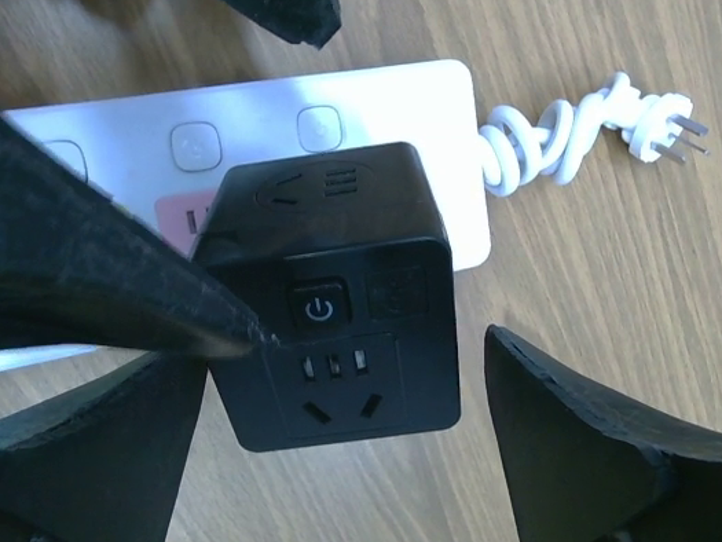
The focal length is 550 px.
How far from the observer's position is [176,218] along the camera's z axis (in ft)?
0.591

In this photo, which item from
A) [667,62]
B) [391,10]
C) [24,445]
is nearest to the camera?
[24,445]

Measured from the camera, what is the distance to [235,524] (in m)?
0.230

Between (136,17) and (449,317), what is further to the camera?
(136,17)

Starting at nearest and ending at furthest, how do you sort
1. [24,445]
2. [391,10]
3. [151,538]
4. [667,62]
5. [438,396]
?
1. [24,445]
2. [151,538]
3. [438,396]
4. [391,10]
5. [667,62]

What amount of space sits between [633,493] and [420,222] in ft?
0.227

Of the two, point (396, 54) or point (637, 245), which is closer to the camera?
point (396, 54)

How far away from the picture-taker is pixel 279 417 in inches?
5.45

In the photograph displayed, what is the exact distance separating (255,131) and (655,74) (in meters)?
0.198

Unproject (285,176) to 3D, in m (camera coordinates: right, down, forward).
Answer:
(-0.021, -0.026, 0.150)

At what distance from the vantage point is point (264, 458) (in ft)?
0.752

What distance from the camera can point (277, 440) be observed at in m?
0.142

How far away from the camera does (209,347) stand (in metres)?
0.088

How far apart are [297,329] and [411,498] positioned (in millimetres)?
162

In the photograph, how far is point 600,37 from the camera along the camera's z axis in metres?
0.247

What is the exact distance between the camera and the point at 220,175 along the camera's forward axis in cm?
18.2

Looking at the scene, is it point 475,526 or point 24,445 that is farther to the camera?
point 475,526

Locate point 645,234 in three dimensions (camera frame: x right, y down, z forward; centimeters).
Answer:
(14.2, -1.8, 26.9)

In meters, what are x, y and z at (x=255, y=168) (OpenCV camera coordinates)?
(-0.031, -0.030, 0.159)

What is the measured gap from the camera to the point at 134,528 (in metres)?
0.104

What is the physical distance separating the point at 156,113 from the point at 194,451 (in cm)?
13.3

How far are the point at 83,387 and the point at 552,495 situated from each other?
0.294 feet
